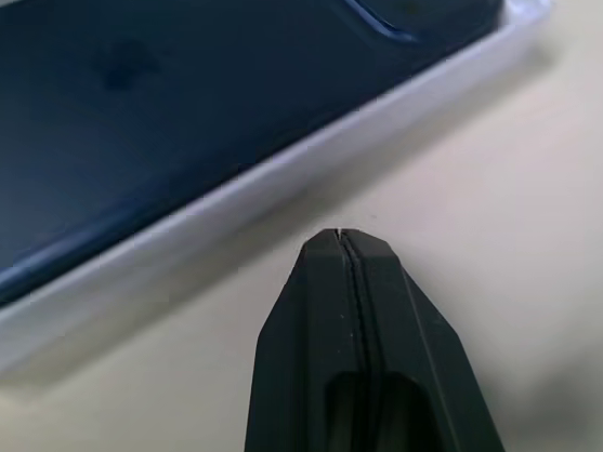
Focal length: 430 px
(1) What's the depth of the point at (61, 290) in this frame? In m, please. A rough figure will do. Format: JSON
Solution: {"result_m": 0.09}
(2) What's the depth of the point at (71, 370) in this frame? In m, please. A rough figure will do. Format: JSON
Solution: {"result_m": 0.10}
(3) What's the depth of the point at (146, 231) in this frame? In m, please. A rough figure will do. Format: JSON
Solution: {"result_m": 0.09}
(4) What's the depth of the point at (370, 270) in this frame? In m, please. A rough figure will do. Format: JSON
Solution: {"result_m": 0.07}
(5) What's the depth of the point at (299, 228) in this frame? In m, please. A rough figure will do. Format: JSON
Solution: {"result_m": 0.11}
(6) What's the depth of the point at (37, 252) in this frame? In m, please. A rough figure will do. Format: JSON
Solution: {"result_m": 0.08}
